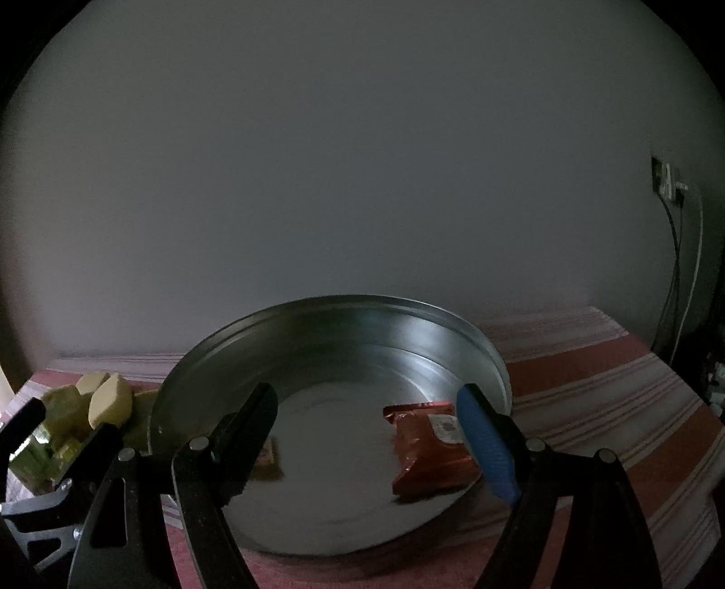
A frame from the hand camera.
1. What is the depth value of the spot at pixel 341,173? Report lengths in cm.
25.4 cm.
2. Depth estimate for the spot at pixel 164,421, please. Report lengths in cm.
17.0 cm.
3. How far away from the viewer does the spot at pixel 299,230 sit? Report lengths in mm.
283 mm.
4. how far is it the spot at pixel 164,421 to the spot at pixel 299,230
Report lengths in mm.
229 mm.
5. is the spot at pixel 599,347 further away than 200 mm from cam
Yes.
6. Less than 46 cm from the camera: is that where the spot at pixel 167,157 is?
Yes.
